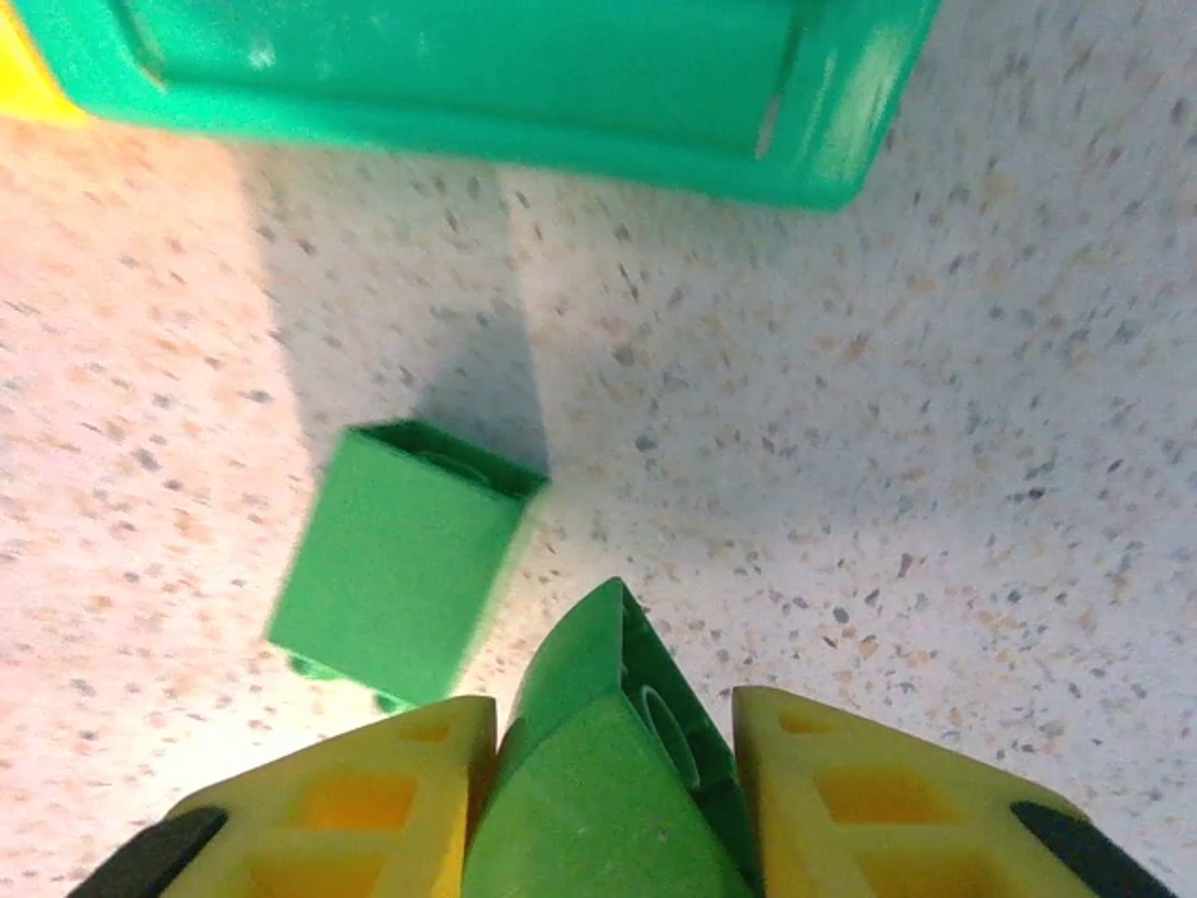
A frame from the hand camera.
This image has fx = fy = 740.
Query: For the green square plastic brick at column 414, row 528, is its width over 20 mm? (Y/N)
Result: Y
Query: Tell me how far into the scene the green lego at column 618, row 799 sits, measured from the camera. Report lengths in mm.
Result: The depth is 68 mm.
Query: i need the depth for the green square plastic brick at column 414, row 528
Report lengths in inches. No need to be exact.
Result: 5 in from the camera.
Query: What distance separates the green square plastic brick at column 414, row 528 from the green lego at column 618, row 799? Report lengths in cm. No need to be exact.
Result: roughly 6 cm
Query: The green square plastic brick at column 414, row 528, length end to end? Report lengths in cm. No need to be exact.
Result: It comes to about 5 cm.
